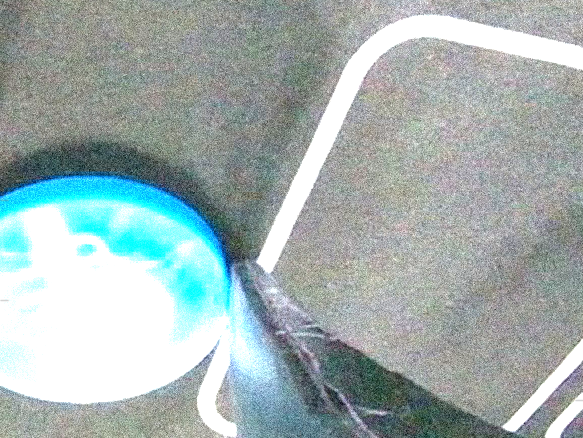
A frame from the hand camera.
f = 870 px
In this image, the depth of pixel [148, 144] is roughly 13.2 cm.
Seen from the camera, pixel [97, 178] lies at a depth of 13.4 cm.
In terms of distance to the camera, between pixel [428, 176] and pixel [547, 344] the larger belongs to pixel [547, 344].
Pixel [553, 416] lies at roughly 19.8 cm from the camera.
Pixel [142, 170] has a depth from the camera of 13.6 cm.
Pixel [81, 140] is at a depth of 13.0 cm.
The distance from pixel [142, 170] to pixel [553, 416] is 11.0 cm.
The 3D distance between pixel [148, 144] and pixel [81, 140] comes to 1.0 cm.
